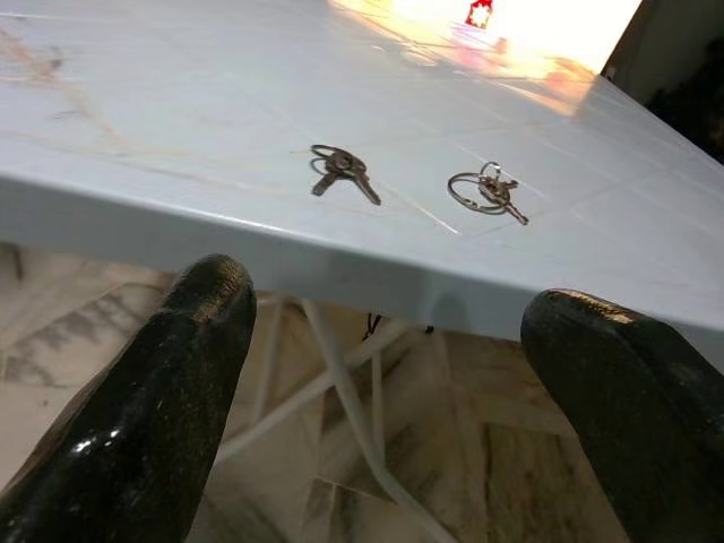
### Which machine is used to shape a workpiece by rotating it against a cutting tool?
A lathe

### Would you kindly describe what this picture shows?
The picture shows two small sets of keys on metal rings lying near the edge of a pale, glossy table, with two dark gripper fingers in the foreground and a marble-patterned floor below.

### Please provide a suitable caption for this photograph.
Two sets of small keys on rings rest on a pale tabletop in front of an open gripper.

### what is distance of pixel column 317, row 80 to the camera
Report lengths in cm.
About 38cm.

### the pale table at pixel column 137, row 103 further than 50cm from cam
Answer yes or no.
No.

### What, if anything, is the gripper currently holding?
Nothing

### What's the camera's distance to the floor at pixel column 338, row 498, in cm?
About 83cm.

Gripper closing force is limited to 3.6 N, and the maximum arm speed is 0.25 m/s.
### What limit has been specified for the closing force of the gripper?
The closing force of the gripper is limited to 3.6 N.

